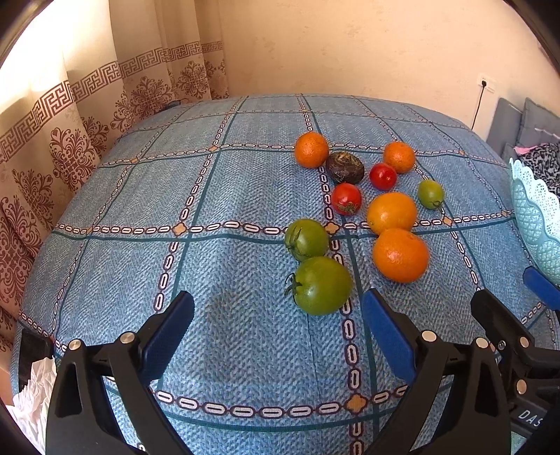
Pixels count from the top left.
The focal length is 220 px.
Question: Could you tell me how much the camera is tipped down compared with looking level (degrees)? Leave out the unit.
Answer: 51

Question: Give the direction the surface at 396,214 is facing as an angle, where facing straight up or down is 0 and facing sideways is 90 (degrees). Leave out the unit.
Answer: 32

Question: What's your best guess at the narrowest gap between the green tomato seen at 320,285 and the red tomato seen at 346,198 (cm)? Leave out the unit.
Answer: 6.1

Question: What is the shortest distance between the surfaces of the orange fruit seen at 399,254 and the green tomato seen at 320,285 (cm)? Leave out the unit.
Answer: 2.6

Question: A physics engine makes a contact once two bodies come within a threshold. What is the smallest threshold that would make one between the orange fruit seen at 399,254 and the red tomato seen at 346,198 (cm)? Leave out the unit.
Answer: 3.7

